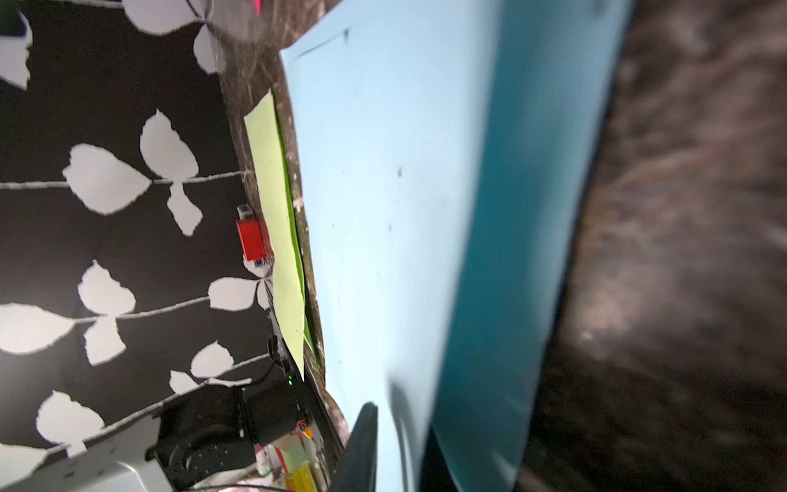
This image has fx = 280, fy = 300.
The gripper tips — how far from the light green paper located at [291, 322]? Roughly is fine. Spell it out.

Twenty centimetres

